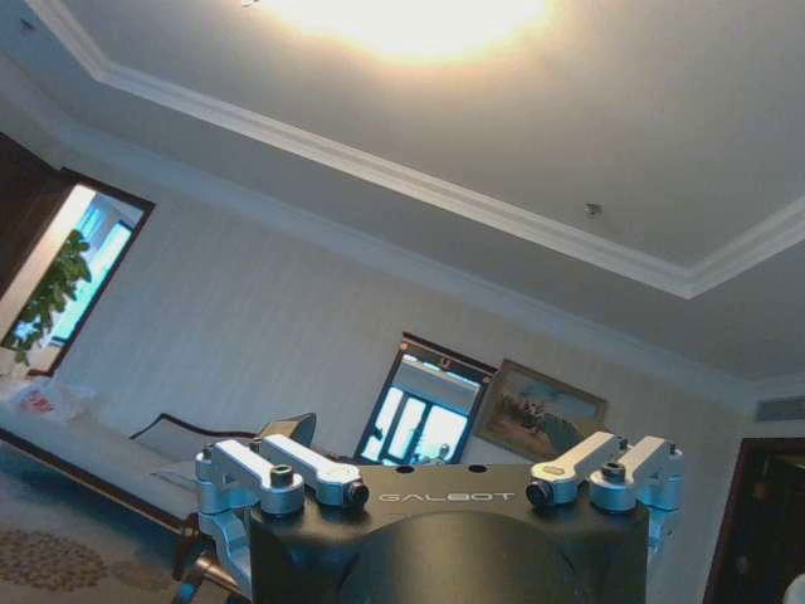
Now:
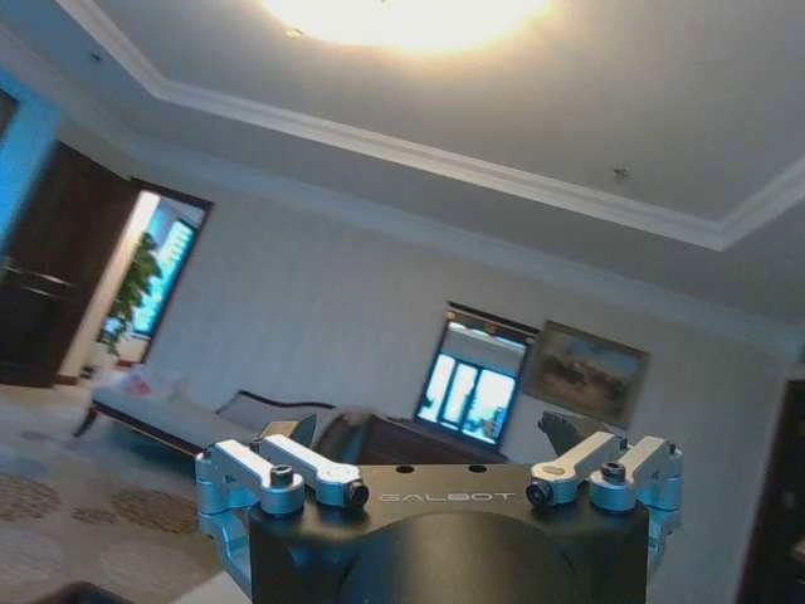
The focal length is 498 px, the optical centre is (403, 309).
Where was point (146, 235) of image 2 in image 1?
[76, 234]
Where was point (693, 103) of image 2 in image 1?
[679, 137]
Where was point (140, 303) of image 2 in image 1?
[62, 308]
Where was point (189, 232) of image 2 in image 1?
[127, 234]
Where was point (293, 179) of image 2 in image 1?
[246, 187]
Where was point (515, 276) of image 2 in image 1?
[475, 309]
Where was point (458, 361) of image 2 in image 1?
[407, 395]
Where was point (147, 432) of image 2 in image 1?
[40, 457]
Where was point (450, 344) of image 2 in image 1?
[401, 376]
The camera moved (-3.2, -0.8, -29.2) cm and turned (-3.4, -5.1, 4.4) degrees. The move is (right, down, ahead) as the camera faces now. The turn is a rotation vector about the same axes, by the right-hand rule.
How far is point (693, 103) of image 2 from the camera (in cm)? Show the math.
Same point in image 1: (679, 137)
Lens distortion: small
Corrected for the turn = (679, 137) rotated by (3.4, 5.1, -4.4) degrees = (731, 68)
Parallax in x = 731 - 693 = 38 px
Pixels from centre = 731 - 403 = 328 px
Depth = (focal length * move right - pixels from centre * move ahead) / parallax = (498 * (-3.2) - 328 * (-29.2)) / 38 = (-1593.6 - (-9577.6)) / 38 = 7984 / 38 = 210.1 cm
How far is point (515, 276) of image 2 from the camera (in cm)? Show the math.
Same point in image 1: (475, 309)
Lens distortion: small
Corrected for the turn = (475, 309) rotated by (3.4, 5.1, -4.4) degrees = (520, 272)
Parallax in x = 520 - 515 = 5 px, too small to triangulate
Depth by eye: about 406.8 cm
